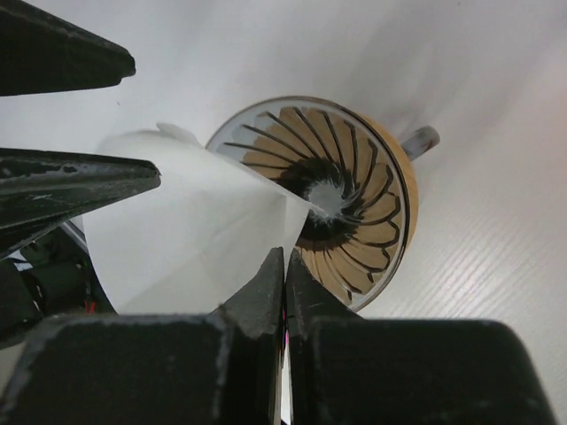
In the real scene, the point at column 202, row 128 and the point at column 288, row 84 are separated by 0.100 m, point to point.
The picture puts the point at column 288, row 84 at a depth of 0.320 m.
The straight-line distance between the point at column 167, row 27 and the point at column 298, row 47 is 0.145 m.
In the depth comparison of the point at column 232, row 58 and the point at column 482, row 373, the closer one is the point at column 482, row 373.
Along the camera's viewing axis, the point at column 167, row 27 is 0.354 m out.
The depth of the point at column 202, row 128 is 0.355 m.
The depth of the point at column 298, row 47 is 0.312 m.
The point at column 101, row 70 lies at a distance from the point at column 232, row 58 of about 0.251 m.
